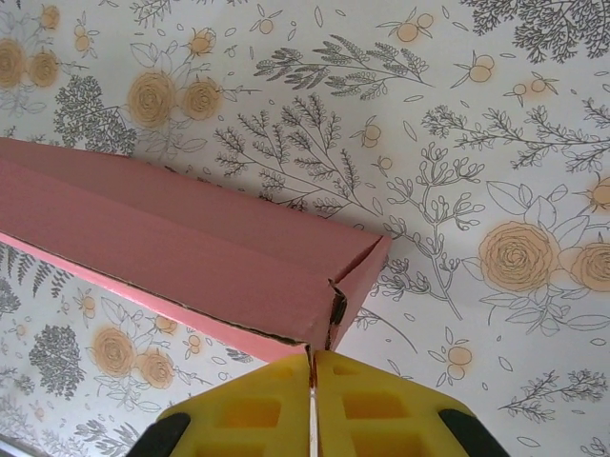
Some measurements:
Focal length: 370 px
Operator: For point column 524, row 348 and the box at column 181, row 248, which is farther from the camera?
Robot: point column 524, row 348
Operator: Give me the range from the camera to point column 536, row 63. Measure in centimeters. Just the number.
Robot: 19.7
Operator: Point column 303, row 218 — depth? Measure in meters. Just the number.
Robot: 0.216
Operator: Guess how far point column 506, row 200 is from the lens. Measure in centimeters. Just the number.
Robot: 20.4
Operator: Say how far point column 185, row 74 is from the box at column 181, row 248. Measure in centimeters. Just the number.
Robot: 17.8
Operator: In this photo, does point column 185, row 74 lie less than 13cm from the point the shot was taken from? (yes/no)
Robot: No.
